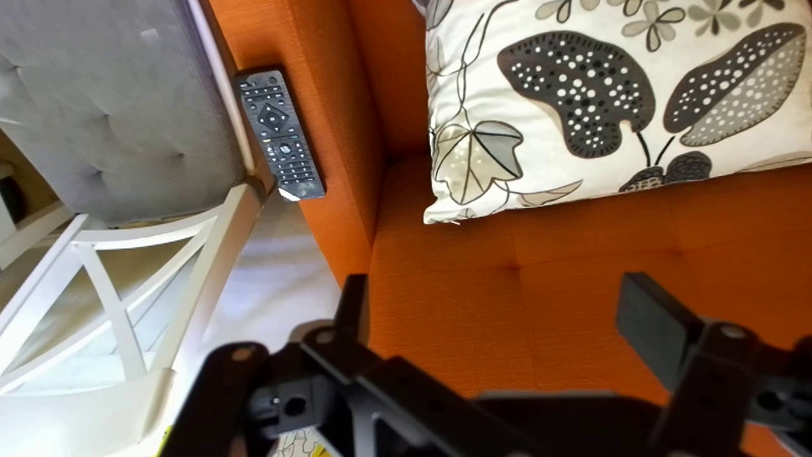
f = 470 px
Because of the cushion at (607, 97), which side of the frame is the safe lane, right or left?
left
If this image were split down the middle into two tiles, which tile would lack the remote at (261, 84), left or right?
right
